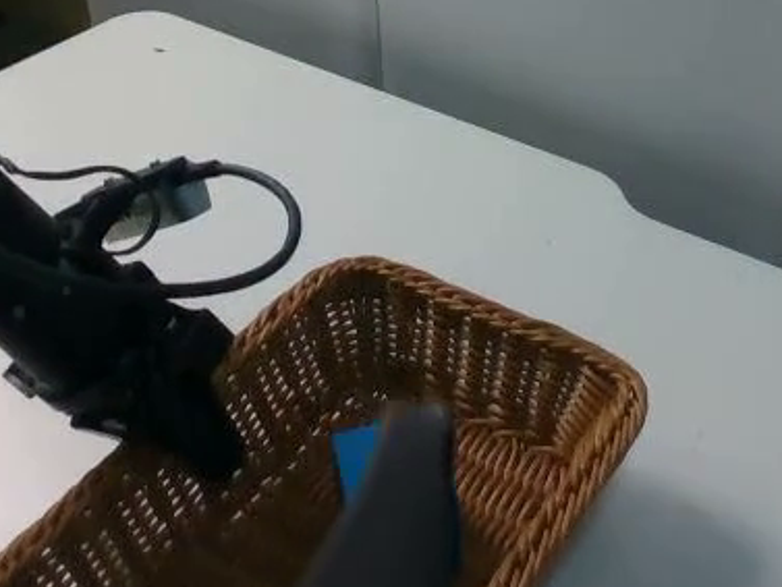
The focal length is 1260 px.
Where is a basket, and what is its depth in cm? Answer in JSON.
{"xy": [573, 372], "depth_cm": 64.9}
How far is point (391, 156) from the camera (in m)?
0.949
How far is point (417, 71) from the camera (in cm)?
106.9
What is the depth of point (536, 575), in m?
0.538
